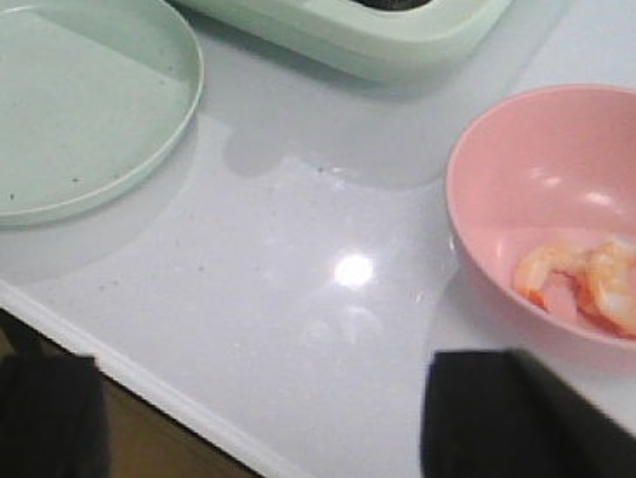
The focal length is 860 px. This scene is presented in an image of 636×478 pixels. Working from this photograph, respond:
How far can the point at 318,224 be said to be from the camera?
16.35 inches

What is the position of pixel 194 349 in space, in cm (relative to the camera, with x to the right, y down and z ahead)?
(-5.4, 4.8, 37.1)

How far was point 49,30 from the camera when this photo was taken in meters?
0.48

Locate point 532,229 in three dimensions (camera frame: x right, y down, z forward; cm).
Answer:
(9.7, -0.5, 40.3)

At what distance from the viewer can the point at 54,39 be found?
1.573 ft

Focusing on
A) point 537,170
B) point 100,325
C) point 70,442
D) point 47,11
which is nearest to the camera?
point 70,442

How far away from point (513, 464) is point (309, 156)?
35.7 cm

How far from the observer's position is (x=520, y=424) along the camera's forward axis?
0.10 metres

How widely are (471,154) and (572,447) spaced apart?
293mm

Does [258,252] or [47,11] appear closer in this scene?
[258,252]

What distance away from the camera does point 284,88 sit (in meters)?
0.47

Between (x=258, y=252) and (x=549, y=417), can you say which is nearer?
(x=549, y=417)

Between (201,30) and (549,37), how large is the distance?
0.662 feet

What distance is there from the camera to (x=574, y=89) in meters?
0.39

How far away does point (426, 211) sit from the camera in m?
0.42

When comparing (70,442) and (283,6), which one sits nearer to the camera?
(70,442)

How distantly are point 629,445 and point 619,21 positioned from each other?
0.47m

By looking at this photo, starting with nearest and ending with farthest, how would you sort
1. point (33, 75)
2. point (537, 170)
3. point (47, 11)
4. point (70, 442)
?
point (70, 442) → point (537, 170) → point (33, 75) → point (47, 11)

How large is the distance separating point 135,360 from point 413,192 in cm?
16.0

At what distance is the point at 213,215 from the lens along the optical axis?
0.41 m

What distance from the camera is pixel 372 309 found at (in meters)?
0.39

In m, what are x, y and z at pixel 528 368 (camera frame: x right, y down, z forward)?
(0.025, 0.015, 0.105)

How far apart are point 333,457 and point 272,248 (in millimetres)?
104
